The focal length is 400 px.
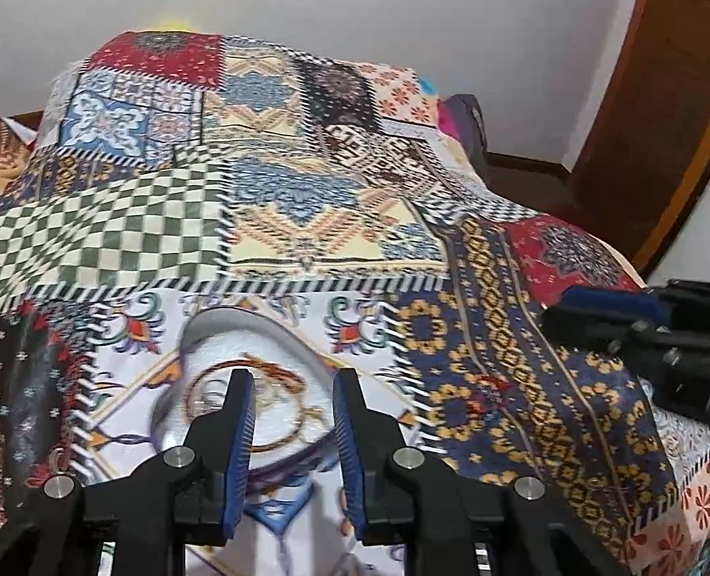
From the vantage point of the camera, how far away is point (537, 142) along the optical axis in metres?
1.951

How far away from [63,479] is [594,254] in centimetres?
45.8

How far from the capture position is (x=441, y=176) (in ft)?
2.067

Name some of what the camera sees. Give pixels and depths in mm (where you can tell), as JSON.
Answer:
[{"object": "wooden door", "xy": [686, 77]}, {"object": "patchwork quilt", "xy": [334, 227], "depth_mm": 311}, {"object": "heart-shaped box", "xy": [223, 326], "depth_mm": 217}, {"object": "red-orange bracelet", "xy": [279, 376]}]

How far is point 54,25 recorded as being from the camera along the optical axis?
0.859 meters

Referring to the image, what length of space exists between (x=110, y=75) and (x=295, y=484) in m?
0.624

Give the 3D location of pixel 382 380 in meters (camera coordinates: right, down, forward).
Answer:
(0.018, 0.058, 0.248)

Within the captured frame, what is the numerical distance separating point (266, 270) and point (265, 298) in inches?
0.80

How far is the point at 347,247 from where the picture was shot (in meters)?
0.297

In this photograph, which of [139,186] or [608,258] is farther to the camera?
[608,258]

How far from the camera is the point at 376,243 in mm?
313

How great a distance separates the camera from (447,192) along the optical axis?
0.578m

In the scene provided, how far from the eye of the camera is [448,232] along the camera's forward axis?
0.347 m

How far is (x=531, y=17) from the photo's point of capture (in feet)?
4.519

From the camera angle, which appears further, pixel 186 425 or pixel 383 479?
pixel 186 425

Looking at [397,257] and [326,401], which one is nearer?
[326,401]

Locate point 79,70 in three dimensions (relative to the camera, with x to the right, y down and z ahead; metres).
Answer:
(-0.433, -0.359, 0.462)

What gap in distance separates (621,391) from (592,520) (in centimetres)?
9.8
